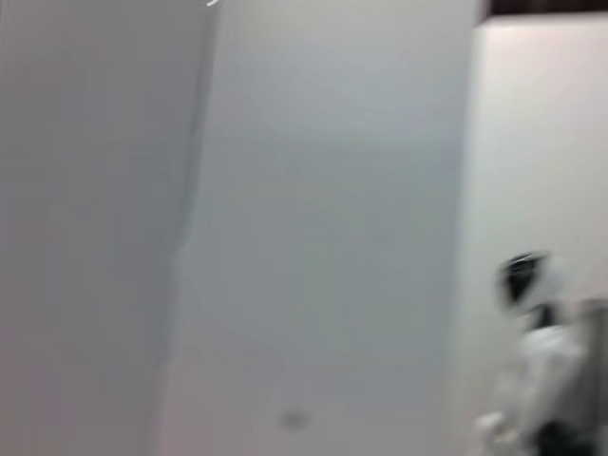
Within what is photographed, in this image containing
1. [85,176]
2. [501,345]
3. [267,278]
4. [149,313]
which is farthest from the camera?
[501,345]

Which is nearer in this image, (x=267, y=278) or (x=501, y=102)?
(x=267, y=278)

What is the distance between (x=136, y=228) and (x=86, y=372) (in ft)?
0.526

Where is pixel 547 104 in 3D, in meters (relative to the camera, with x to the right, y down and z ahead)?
(1.034, -0.527, 2.421)

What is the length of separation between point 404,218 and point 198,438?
1.376ft

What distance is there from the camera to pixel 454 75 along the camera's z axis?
0.752 m

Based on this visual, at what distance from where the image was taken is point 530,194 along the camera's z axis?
7.959 feet

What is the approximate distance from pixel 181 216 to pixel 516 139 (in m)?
2.051

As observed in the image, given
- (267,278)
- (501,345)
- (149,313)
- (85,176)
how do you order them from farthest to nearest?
(501,345), (267,278), (149,313), (85,176)

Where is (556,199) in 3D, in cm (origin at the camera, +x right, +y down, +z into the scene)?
(105.8, -13.1, 239.4)

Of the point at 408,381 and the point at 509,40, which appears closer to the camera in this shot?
the point at 408,381

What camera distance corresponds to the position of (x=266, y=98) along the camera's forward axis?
82.2cm

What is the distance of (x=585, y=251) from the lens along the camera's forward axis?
77.78 inches

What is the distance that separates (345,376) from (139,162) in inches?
14.97

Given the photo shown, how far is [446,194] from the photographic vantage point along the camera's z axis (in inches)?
29.47

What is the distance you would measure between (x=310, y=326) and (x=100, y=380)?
0.935 feet

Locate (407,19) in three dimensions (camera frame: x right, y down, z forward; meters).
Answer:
(0.144, -0.279, 0.769)

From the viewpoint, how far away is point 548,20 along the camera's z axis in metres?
2.438

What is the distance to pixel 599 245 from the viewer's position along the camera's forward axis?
6.509 feet

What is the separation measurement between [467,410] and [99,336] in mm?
2156

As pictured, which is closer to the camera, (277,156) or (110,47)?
(110,47)

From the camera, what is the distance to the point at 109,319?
0.618m

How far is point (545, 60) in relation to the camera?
7.964 ft
